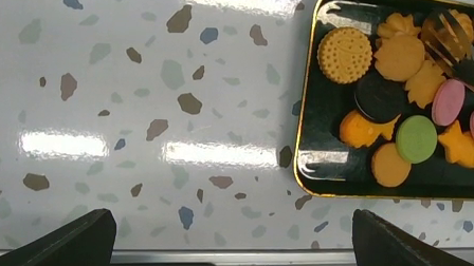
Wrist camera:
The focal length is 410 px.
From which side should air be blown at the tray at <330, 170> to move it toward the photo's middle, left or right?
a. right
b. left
a. right
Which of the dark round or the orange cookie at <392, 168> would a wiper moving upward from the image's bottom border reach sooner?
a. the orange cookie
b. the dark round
a. the orange cookie
